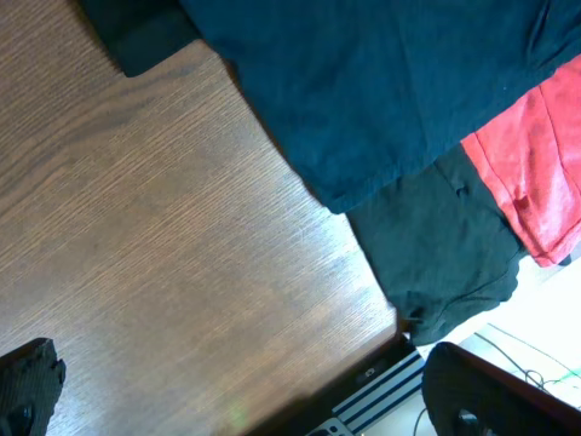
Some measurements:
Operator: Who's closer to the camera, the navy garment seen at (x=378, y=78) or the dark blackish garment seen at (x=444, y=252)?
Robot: the navy garment
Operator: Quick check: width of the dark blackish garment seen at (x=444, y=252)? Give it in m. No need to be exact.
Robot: ~0.12 metres
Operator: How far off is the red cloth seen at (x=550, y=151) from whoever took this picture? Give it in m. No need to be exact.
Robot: ~0.31 metres
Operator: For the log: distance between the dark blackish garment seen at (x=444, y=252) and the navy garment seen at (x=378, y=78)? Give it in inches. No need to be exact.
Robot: ~7 inches
